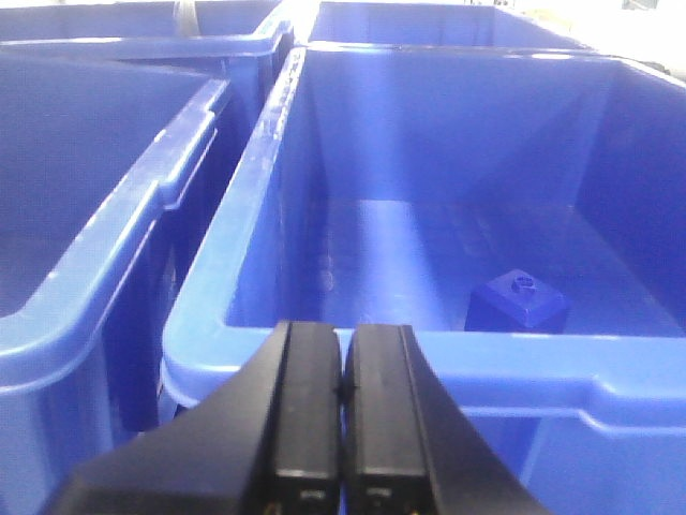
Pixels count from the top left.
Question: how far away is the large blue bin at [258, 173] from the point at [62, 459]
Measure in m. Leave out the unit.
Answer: 0.142

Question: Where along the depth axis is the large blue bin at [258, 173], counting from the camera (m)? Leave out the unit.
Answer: 0.257

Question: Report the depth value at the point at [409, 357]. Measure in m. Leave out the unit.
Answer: 0.104

